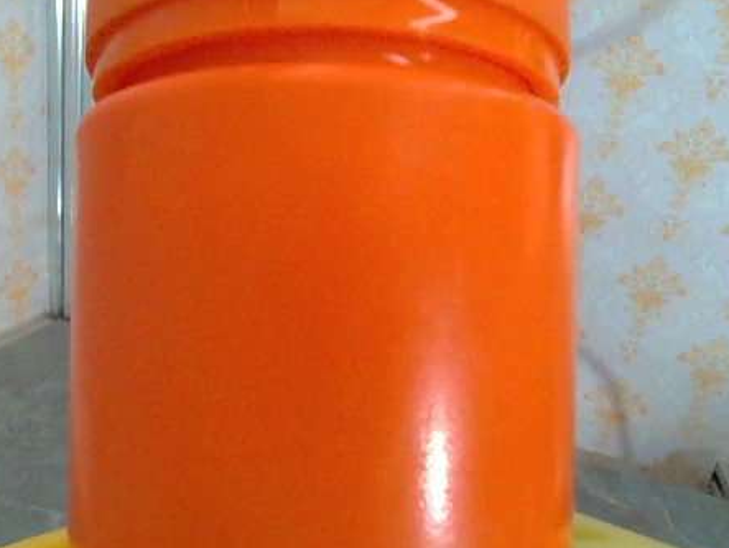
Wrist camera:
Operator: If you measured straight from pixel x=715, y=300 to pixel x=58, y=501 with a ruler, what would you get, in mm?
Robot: Approximately 573 millimetres.
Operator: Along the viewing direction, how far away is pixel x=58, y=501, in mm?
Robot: Close to 428 millimetres.
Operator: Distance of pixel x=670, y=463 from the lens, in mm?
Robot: Maybe 652 millimetres.
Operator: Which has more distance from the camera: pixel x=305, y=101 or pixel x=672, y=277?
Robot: It would be pixel x=672, y=277.
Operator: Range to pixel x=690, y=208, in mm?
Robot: 592 millimetres from the camera.
